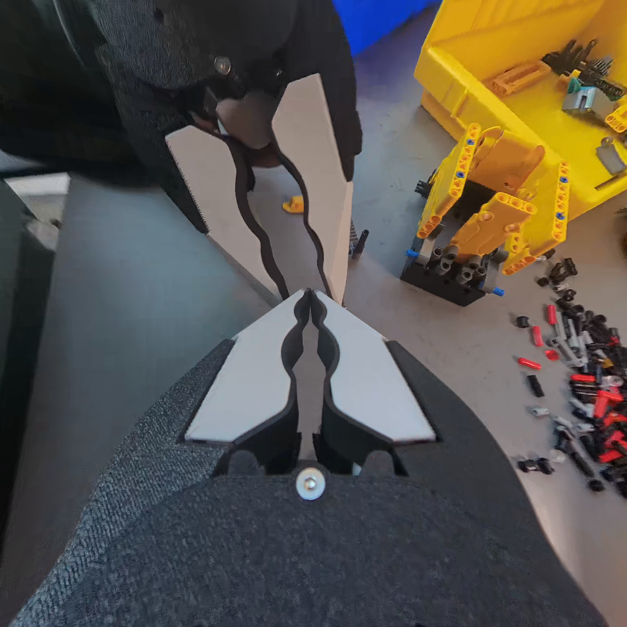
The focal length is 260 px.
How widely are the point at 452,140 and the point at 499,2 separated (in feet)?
0.369

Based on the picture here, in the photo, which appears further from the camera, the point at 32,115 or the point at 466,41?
the point at 466,41

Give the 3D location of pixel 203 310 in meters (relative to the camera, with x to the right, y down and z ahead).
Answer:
(-0.079, -0.002, 0.189)

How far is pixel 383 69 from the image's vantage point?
1.002 ft

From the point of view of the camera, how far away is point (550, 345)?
20.7 cm

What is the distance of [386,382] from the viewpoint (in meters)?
0.078

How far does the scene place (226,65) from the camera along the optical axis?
3.86 inches

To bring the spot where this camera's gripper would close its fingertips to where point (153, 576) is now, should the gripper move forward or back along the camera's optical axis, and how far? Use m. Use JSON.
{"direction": "back", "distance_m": 0.112}

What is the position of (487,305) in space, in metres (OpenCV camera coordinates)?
(0.143, -0.007, 0.215)

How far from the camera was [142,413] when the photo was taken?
0.534ft

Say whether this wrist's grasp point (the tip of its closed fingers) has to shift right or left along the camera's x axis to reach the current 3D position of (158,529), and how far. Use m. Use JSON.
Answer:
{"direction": "left", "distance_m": 0.027}

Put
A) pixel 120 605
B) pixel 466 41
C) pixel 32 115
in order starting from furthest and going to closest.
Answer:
pixel 466 41 > pixel 32 115 > pixel 120 605

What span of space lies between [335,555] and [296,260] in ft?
0.616

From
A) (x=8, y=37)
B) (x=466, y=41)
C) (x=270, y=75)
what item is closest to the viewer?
(x=270, y=75)

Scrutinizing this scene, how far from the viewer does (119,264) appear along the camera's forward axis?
0.193 metres

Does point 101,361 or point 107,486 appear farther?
point 101,361

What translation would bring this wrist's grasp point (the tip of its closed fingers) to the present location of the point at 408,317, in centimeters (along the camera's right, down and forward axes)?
(7.4, 1.8, 5.2)

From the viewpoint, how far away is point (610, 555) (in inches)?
6.55

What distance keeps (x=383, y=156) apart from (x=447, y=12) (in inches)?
4.58

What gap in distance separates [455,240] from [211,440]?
0.185 metres

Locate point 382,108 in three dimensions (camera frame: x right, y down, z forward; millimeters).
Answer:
(74, -220, 283)

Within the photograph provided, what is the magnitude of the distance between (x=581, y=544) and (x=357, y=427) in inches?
8.69

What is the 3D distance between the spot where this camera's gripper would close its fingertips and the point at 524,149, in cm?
17.7

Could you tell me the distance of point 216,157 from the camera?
111 mm

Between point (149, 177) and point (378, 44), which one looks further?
point (378, 44)

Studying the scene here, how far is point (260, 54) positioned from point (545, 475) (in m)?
0.282

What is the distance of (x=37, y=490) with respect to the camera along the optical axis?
145 millimetres
